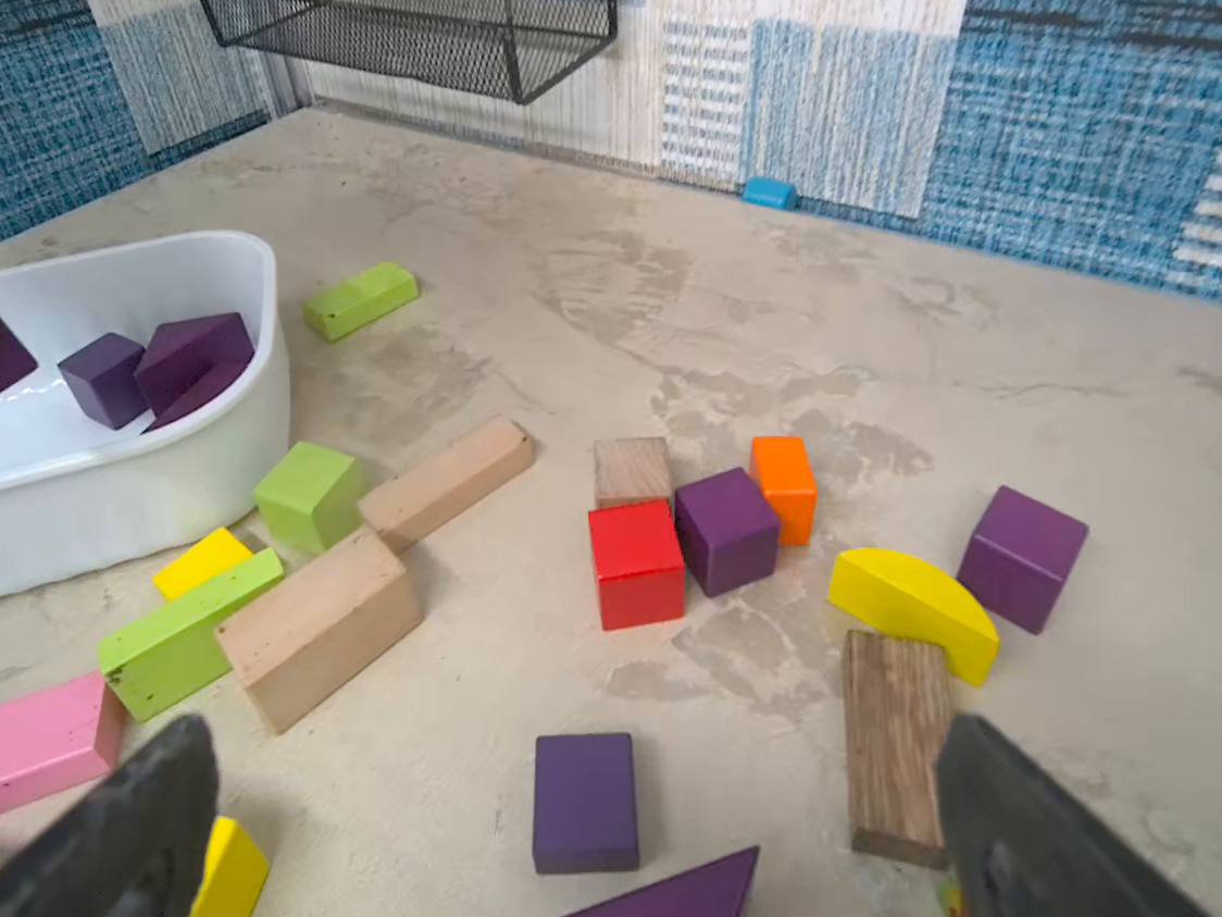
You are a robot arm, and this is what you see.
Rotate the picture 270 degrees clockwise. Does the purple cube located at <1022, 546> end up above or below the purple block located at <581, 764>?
above
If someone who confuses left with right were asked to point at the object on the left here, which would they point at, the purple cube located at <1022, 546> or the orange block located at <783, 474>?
the purple cube
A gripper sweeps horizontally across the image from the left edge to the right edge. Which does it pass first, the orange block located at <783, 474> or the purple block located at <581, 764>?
the purple block
